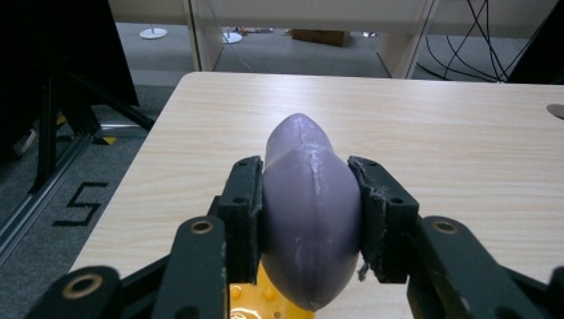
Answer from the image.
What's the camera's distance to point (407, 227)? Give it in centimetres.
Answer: 7.3 centimetres
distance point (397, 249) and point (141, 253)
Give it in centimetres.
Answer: 20.5 centimetres
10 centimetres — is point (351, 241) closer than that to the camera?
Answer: yes
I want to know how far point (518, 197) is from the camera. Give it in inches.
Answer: 11.2 inches
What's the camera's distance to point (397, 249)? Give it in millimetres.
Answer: 75 millimetres
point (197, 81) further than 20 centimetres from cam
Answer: yes
